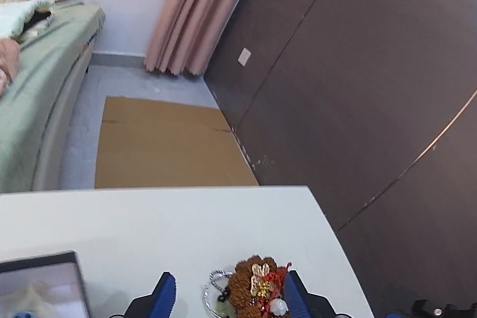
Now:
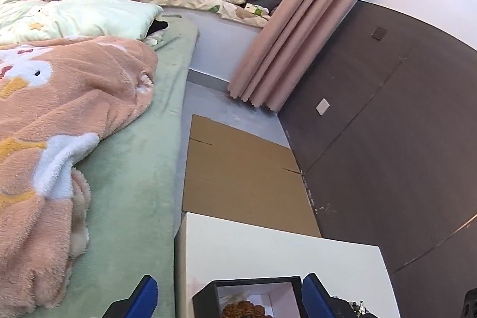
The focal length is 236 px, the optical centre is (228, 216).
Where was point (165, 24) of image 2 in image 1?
[48, 13]
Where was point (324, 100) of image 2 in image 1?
[245, 49]
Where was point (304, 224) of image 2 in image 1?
[241, 183]
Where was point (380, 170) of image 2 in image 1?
[314, 105]
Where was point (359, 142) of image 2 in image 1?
[286, 82]
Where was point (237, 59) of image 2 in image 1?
[150, 31]
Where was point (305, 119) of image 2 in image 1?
[230, 74]
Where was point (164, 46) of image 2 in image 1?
[46, 34]
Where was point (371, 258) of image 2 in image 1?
[295, 202]
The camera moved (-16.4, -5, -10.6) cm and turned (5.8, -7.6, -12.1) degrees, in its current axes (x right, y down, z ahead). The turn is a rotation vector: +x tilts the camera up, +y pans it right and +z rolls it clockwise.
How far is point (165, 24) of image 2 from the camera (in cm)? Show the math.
Match in image 1: (48, 13)
Lens distortion: too large to triangulate
Estimated depth ~ 60.7 cm
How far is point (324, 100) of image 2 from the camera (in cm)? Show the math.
Match in image 1: (245, 49)
Lens distortion: too large to triangulate
Estimated depth ~ 123.9 cm
